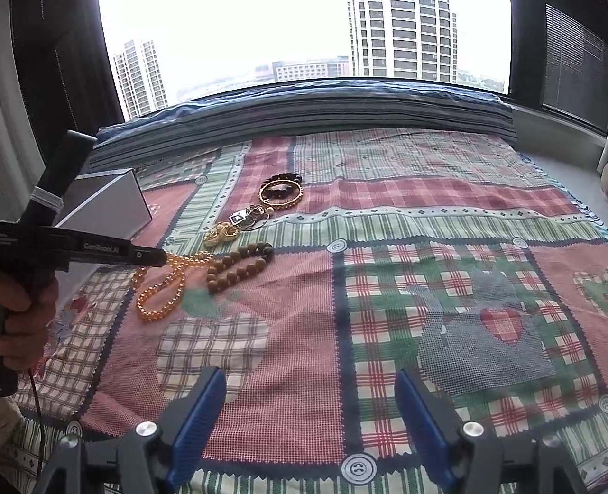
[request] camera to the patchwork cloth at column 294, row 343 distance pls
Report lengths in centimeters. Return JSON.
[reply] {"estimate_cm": 23.5}
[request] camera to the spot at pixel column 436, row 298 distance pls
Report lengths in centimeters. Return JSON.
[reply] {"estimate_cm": 25.4}
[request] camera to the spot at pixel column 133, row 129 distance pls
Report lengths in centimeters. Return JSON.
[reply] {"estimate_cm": 68.7}
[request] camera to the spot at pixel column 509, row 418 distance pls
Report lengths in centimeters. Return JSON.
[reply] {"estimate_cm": 14.9}
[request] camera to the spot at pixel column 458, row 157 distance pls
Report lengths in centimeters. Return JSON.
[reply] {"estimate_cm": 52.1}
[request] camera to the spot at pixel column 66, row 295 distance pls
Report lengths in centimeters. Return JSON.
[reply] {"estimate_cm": 31.0}
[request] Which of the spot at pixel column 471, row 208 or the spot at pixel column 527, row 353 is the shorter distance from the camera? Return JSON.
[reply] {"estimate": "spot at pixel column 527, row 353"}
